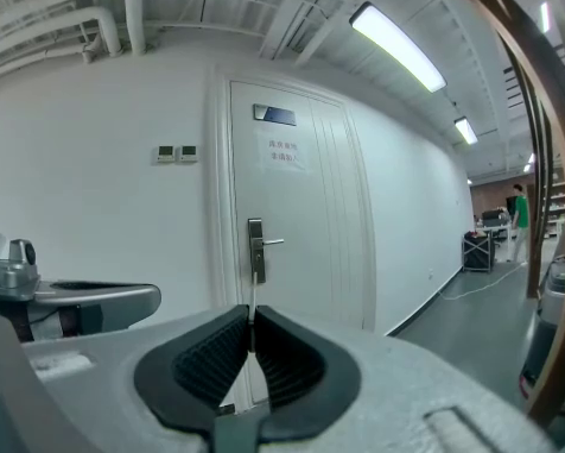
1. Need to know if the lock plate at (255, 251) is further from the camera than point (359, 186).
No.
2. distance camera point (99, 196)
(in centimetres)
~53.8 centimetres.
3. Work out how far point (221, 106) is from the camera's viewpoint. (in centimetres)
~80.6 centimetres.
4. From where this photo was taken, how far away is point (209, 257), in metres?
~0.770 metres.
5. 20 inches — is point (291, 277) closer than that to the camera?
No.
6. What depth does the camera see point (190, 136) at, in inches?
~29.0 inches.
